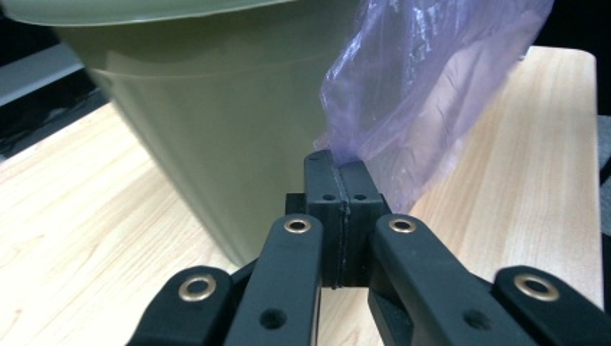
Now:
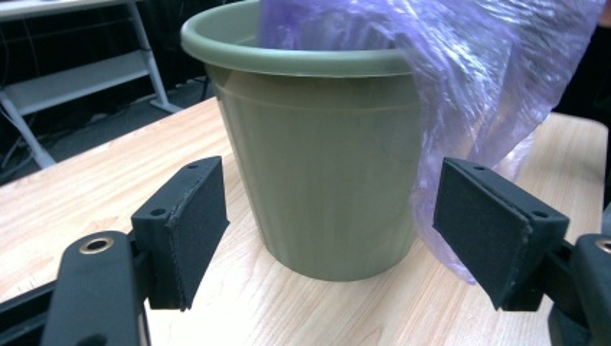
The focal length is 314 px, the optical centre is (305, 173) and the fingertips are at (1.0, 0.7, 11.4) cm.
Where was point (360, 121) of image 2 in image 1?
[272, 85]
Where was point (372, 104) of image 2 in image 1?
[283, 56]
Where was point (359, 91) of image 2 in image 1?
[261, 38]
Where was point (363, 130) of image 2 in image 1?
[281, 97]
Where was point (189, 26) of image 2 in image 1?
out of view
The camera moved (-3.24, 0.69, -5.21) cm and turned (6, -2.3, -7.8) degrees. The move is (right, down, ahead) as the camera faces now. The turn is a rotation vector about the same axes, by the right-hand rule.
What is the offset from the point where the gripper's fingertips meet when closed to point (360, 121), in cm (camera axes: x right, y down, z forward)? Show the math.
Match in image 1: (272, 85)
Lens distortion: small
With the camera's turn undone = (272, 85) rotated by (-6, 2.3, 7.8) degrees = (295, 117)
Parallax in x = 295 - 360 = -65 px
Pixels from centre = 295 - 305 = -10 px
Depth = (focal length * move right - pixels from centre * move ahead) / parallax = (314 * (-3.24) - (-10) * (-5.21)) / (-65) = (-1017.36 - 52.1) / (-65) = -1069.46 / (-65) = 16.5 cm
Right of the camera = (x - centre x) * depth / focal length = (360 - 305) * 16.5 / 314 = 2.9 cm
Down from the camera = (y - centre y) * depth / focal length = (121 - 173) * 16.5 / 314 = -2.7 cm
Offset = (right, down, depth) - fingertips = (2.9, -2.7, 16.5) - (1.0, 0.7, 11.4) = (1.9, -3.4, 5.1) cm
Would closing now pinch that exact spot? no
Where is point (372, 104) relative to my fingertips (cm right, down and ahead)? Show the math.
Match in image 1: (283, 56)
Lens distortion: small
With the camera's turn undone = (283, 56) rotated by (-6, 2.3, 7.8) degrees = (309, 91)
Parallax in x = 309 - 372 = -63 px
Pixels from centre = 309 - 305 = 4 px
Depth = (focal length * move right - pixels from centre * move ahead) / parallax = (314 * (-3.24) - 4 * (-5.21)) / (-63) = (-1017.36 - (-20.84)) / (-63) = -996.52 / (-63) = 15.8 cm
Right of the camera = (x - centre x) * depth / focal length = (372 - 305) * 15.8 / 314 = 3.4 cm
Down from the camera = (y - centre y) * depth / focal length = (104 - 173) * 15.8 / 314 = -3.5 cm
Offset = (right, down, depth) - fingertips = (3.4, -3.5, 15.8) - (1.0, 0.7, 11.4) = (2.4, -4.2, 4.4) cm
Would closing now pinch that exact spot? no
